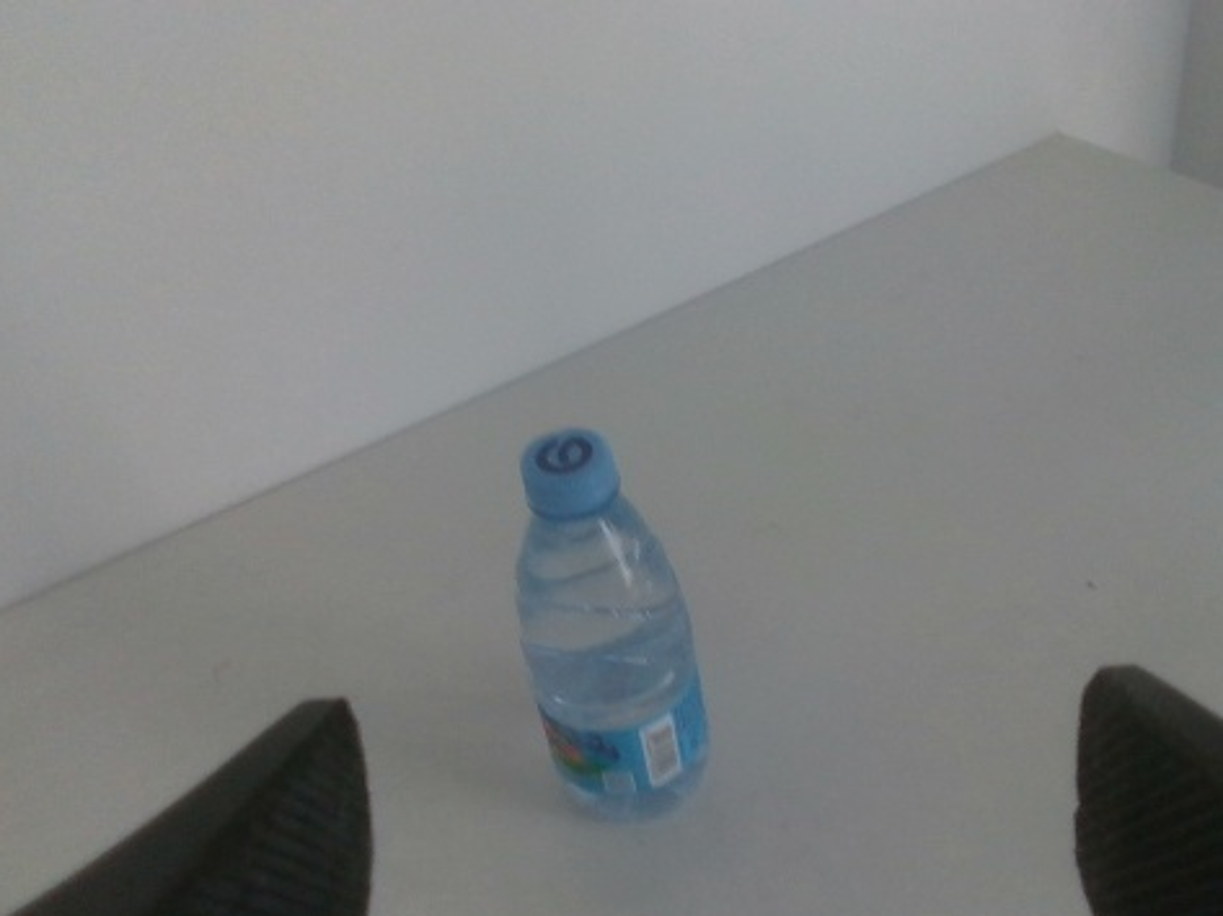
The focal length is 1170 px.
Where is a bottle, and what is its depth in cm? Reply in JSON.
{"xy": [601, 604], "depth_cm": 39.9}
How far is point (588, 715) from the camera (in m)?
0.422
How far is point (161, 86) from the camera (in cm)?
53.7
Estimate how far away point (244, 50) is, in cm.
54.9
